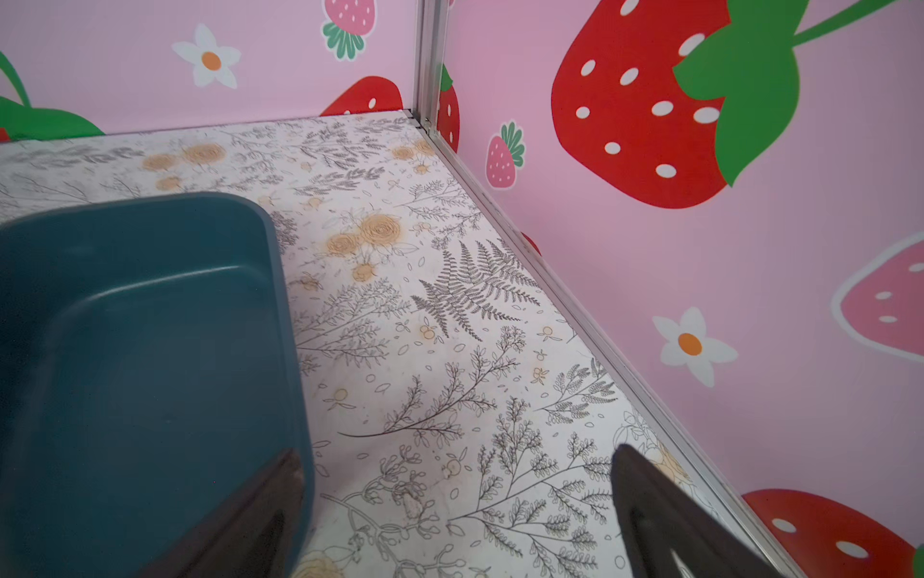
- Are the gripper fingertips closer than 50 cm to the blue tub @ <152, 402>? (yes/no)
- Yes.
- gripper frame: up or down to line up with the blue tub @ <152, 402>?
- Down.
